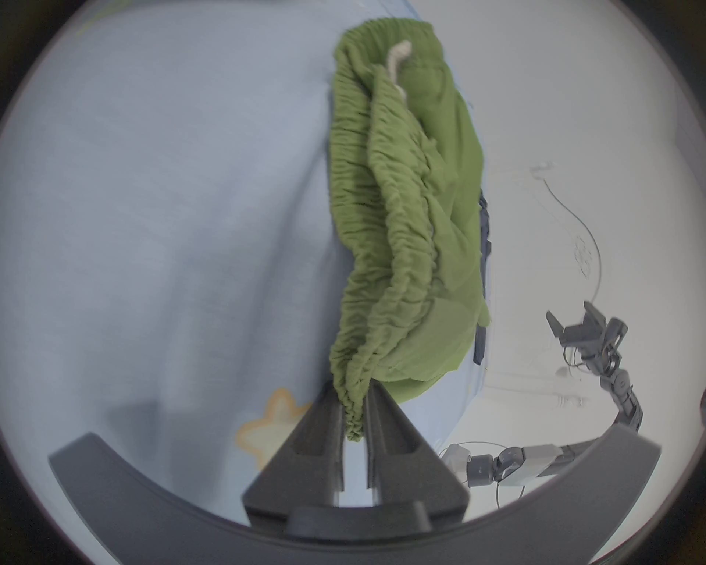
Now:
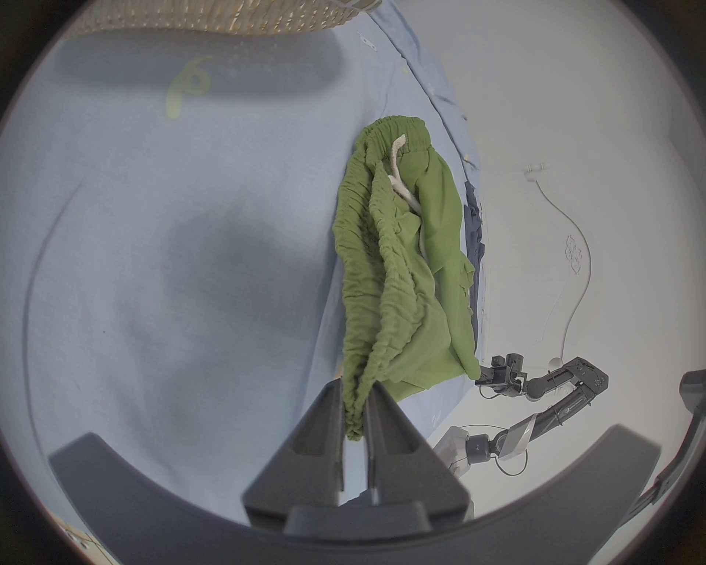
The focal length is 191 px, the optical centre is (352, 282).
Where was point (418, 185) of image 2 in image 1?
[418, 102]
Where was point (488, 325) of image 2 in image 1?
[493, 331]
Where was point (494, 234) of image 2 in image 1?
[500, 233]
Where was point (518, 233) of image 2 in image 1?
[526, 233]
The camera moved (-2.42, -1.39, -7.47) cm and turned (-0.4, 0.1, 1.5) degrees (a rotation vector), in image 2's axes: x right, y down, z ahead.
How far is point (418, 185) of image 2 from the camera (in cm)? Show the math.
Match in image 1: (418, 102)
Lens distortion: too large to triangulate
Depth by eye ≈ 14.8 cm
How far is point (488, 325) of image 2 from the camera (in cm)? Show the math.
Match in image 1: (493, 331)
Lens distortion: too large to triangulate
Depth by eye ≈ 89.3 cm
